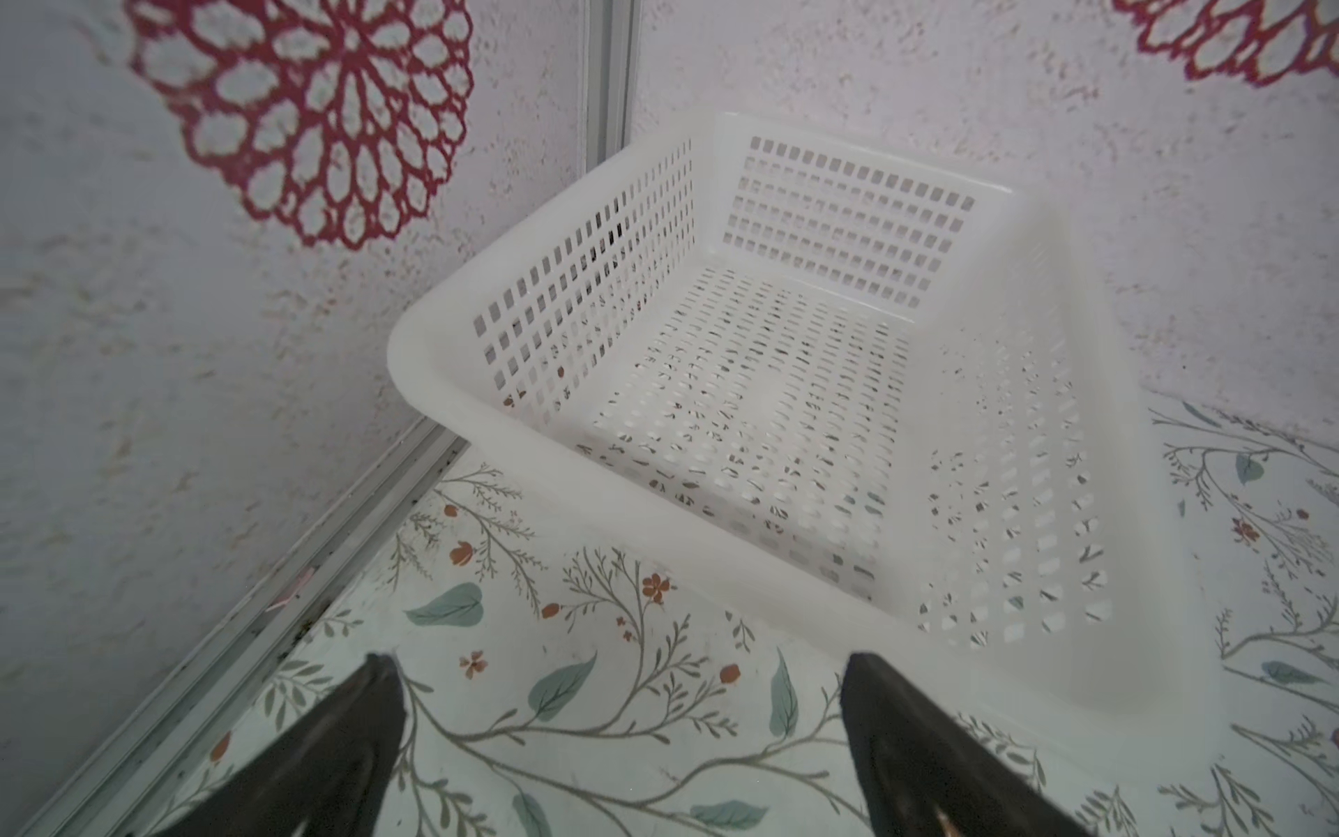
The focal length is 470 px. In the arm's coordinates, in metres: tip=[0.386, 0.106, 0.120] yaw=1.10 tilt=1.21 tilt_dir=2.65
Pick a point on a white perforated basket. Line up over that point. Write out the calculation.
White perforated basket: pixel (783, 347)
Going straight down, the gripper lands at: (612, 777)
Offset right in the image ≈ 0.121 m
Offset up in the image ≈ 0.242 m
Image right, in the arm's axes = (cos(yaw), sin(yaw)) = (cos(1.10), sin(1.10)) = (0.454, 0.891)
Image up, in the arm's axes = (-sin(yaw), cos(yaw)) = (-0.891, 0.454)
Move = offset right * image right + offset up * image up = 0.121 * (0.454, 0.891) + 0.242 * (-0.891, 0.454) = (-0.161, 0.218) m
Target = tip + move = (0.386, 0.106) + (-0.161, 0.218) = (0.225, 0.324) m
Length of the move = sqrt((-0.161)^2 + 0.218^2) = 0.271 m
Lined up before the move (within 0.02 m)? 0.271 >= 0.02, so no
